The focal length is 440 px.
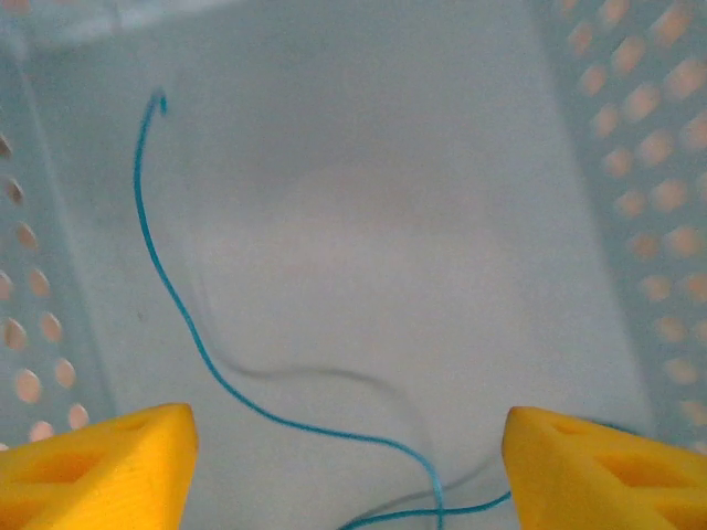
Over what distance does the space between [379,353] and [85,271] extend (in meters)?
0.11

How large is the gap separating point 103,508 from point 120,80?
0.15 metres

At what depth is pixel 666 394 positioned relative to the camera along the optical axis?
15.4 cm

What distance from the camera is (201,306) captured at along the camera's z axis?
156mm

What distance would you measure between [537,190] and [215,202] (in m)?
0.12

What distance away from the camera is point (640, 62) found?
0.413 ft

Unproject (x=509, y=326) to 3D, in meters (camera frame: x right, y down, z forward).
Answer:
(0.061, 0.021, 0.161)

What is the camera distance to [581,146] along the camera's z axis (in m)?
0.16

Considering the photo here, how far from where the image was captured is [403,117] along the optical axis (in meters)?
0.16

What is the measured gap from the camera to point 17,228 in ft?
0.42

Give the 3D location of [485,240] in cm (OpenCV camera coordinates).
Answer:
(5.2, -1.1, 16.2)

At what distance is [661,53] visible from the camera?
11.9 centimetres

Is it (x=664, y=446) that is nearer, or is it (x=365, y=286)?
(x=664, y=446)

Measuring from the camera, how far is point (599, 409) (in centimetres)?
16.4

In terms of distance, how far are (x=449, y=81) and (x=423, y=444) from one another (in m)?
0.14

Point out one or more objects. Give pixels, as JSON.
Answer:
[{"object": "single blue wire", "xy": [289, 421]}]

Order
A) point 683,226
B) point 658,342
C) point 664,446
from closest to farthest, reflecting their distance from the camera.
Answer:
1. point 664,446
2. point 683,226
3. point 658,342

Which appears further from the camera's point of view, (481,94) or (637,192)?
(481,94)
